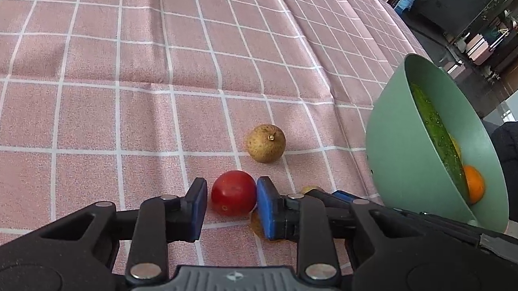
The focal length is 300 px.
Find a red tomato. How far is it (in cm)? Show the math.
Location: (233, 192)
Edge pixels: (233, 170), (233, 216)
Apparent size = 216 - 170 = 46 px
Real size: about 2.3 cm
Distance from the camera = focal length * real size / apparent size = 300 * 2.3 / 46 = 15.0 cm
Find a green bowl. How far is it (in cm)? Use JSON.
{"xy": [388, 134], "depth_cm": 20.9}
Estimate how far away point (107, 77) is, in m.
0.188
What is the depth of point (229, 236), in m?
0.162
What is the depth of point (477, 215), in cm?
22.0
